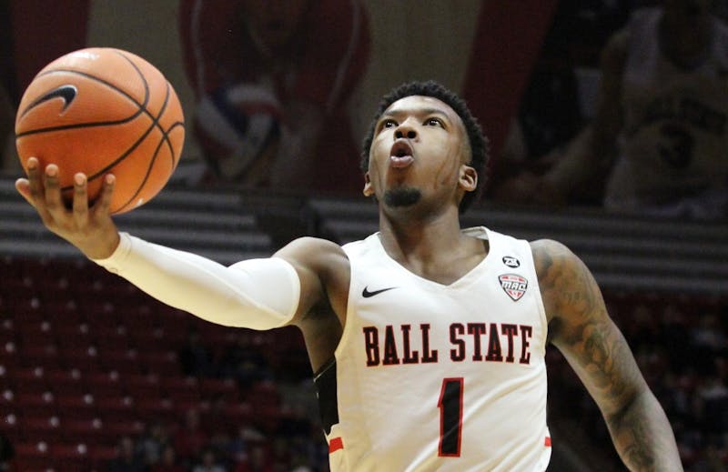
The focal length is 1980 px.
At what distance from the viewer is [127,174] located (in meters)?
4.88

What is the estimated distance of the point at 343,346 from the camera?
5.95 m

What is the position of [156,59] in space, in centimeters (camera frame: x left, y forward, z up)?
(265, 2516, 225)

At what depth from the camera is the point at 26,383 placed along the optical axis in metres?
20.9

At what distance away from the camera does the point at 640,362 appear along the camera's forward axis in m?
23.4

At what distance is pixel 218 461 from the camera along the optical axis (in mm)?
18665

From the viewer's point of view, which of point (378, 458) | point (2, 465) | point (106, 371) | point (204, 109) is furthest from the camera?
point (204, 109)

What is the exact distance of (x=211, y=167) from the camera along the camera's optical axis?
2625cm

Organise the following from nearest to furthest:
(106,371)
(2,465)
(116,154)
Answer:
(116,154) < (2,465) < (106,371)

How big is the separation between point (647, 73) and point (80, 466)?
37.3 ft

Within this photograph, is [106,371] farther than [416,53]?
No

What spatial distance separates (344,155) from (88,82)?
21923 millimetres

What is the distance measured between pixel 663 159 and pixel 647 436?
72.0 feet

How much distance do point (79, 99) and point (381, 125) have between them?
6.41ft

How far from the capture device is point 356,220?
2778 cm

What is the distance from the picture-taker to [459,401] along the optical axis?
18.9 ft

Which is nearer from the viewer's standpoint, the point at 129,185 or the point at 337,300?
the point at 129,185

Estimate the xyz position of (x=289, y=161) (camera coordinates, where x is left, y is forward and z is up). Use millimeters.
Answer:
(1000, 26678, 1007)

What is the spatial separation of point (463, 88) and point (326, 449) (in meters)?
8.34

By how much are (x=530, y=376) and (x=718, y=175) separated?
22.8m

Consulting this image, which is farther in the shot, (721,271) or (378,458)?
(721,271)

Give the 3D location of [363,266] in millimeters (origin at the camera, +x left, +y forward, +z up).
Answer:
(1, 6143, -93)

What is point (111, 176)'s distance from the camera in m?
4.61
